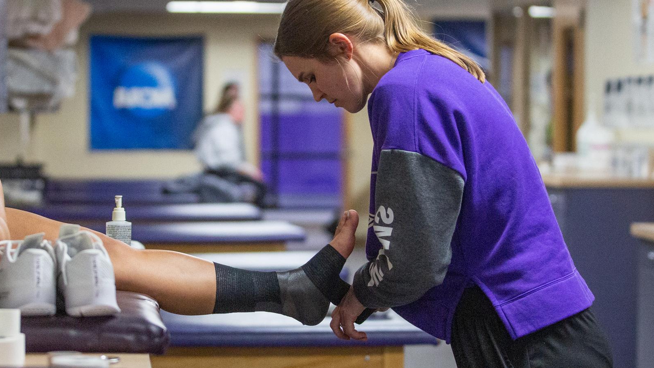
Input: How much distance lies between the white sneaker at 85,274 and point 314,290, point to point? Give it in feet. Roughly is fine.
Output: around 2 feet
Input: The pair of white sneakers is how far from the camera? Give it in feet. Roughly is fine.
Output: around 8 feet
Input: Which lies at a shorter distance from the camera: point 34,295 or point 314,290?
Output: point 34,295
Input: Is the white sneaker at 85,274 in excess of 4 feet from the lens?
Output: yes
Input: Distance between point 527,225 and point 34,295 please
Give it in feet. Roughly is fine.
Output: around 3 feet
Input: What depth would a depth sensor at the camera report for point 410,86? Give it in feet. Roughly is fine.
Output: around 8 feet
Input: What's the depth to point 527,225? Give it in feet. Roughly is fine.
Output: around 9 feet
